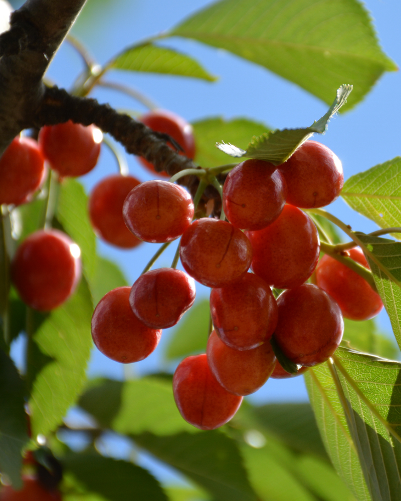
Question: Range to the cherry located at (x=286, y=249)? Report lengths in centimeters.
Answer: 18.3 cm.

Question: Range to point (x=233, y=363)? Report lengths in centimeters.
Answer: 18.5 cm.

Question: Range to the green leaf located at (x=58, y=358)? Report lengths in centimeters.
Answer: 28.0 cm.

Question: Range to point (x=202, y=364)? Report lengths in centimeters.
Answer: 19.9 cm.

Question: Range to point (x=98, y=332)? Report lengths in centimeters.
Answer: 19.1 cm.

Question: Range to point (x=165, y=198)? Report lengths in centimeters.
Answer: 17.7 cm.

